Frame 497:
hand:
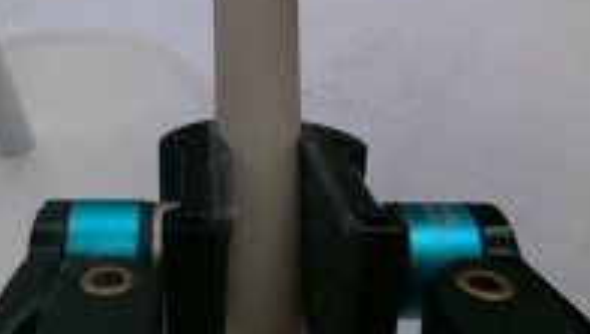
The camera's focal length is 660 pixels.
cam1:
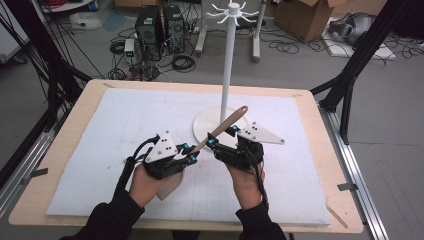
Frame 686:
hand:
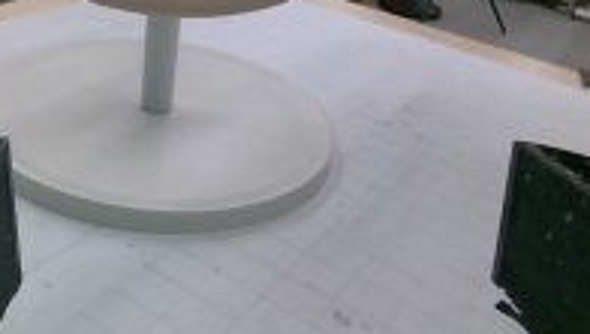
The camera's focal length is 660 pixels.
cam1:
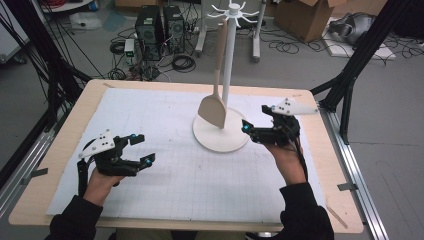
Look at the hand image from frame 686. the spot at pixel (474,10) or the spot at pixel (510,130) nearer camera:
spot at pixel (510,130)
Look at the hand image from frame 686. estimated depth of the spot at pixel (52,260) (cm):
27
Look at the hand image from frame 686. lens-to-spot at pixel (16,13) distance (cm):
54
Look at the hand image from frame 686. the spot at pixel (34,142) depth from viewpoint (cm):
32
